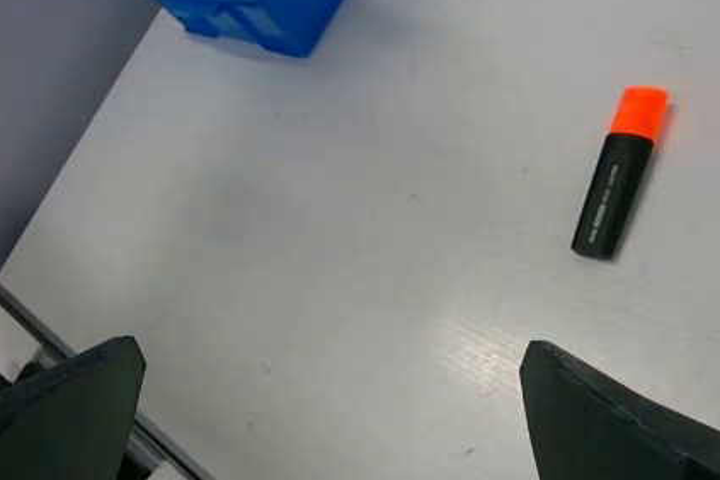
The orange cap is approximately 2.5 centimeters in width.
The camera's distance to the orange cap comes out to 38.5 centimeters.
